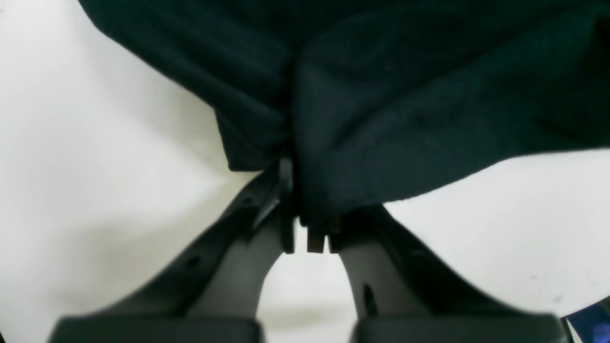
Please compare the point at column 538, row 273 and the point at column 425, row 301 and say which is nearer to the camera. The point at column 425, row 301
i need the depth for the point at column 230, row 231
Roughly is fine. 7 cm
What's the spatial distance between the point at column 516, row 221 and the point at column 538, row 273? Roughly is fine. 4 cm
